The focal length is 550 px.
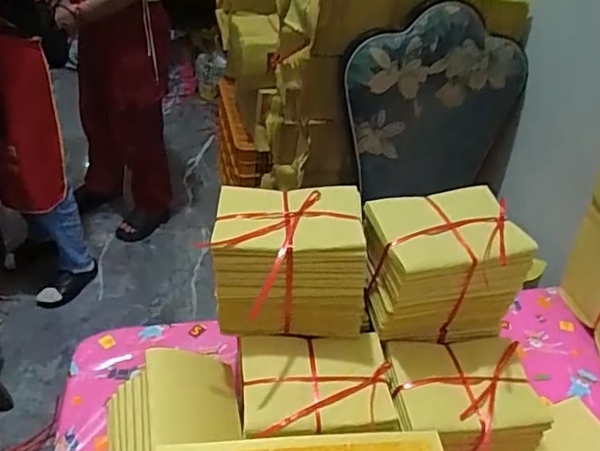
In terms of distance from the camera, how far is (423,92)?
1.211 metres

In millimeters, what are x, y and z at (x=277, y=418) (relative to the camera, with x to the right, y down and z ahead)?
(-23, 198, 566)

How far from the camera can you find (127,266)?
195.5 cm

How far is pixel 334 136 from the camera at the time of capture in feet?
4.480

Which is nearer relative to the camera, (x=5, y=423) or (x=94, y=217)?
(x=5, y=423)

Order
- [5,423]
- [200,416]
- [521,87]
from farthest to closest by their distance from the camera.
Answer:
[5,423]
[521,87]
[200,416]

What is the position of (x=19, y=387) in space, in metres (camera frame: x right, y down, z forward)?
(-0.777, 0.449, 1.523)

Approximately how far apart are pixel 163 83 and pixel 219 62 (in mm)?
796

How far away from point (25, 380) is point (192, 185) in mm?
1029

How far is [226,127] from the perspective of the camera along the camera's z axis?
2059mm

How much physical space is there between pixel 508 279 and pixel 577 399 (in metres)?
0.283

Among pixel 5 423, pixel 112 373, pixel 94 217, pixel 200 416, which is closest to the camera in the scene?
pixel 200 416

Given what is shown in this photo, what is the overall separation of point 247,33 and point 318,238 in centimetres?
141.2

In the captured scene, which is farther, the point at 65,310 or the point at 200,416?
the point at 65,310

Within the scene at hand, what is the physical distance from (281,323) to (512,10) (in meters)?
0.963

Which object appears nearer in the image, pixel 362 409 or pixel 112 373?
pixel 362 409

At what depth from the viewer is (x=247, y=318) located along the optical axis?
61.6 centimetres

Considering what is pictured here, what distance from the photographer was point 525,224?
2160 mm

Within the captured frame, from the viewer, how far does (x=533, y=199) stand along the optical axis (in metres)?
2.139

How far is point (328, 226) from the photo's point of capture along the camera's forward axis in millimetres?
602

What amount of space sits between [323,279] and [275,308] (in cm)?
6.5

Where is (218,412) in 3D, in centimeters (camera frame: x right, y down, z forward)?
(-8.6, 19.6, 57.8)

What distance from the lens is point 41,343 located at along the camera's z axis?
1.702m
